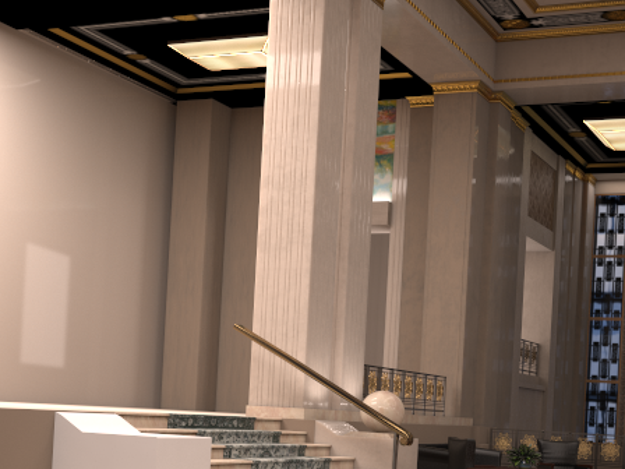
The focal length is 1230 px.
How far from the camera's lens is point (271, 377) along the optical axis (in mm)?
14006

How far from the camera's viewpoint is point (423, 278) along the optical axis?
20.3 m

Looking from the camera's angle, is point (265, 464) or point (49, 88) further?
point (49, 88)

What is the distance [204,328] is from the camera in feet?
69.7

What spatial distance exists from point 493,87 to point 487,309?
353cm

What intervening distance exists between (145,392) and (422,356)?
5034 mm

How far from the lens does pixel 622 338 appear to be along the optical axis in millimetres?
26011

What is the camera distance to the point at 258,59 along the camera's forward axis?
19009 millimetres

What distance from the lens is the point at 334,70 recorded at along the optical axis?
14667mm

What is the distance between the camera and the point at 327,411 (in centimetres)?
1432

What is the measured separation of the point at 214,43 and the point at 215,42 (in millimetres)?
42

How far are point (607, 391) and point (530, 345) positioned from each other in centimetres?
337

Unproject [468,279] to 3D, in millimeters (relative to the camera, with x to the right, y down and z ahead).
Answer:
(2432, 713, 19287)

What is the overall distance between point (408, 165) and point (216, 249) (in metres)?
3.68

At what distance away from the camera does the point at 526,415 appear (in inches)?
900

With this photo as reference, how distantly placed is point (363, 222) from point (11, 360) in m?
5.96

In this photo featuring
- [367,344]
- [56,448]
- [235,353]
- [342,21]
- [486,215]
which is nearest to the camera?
[56,448]

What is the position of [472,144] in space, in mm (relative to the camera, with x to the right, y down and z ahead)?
(2496, -1382, 19559)

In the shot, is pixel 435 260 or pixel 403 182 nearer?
pixel 435 260

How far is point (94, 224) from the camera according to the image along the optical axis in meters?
19.9

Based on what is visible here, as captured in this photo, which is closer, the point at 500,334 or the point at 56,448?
the point at 56,448

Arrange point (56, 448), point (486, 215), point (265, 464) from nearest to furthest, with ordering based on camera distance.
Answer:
point (56, 448) → point (265, 464) → point (486, 215)

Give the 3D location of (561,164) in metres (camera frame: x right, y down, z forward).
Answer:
(4.93, -1.37, 24.71)
